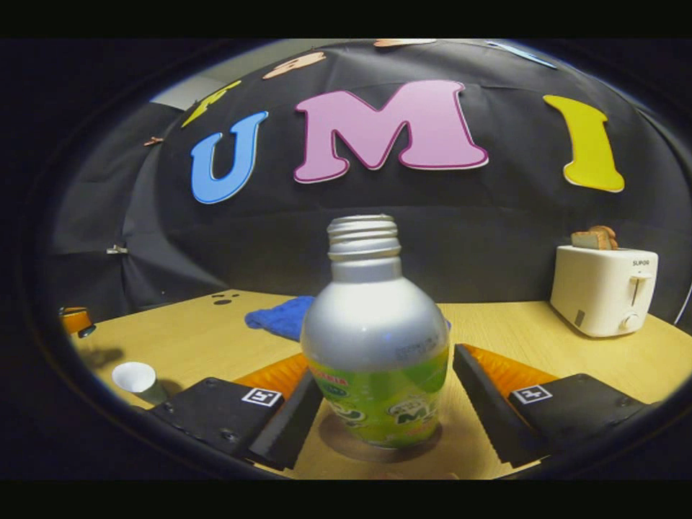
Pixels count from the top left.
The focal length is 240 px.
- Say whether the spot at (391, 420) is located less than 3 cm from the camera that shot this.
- No.
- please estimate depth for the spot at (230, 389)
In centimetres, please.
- Approximately 8.0 cm.
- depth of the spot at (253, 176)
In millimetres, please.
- Approximately 497 mm.
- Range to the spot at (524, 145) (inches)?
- Approximately 10.5 in.
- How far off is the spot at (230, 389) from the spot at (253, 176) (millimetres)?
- Approximately 540 mm.
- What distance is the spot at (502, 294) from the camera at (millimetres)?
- Approximately 381 mm.
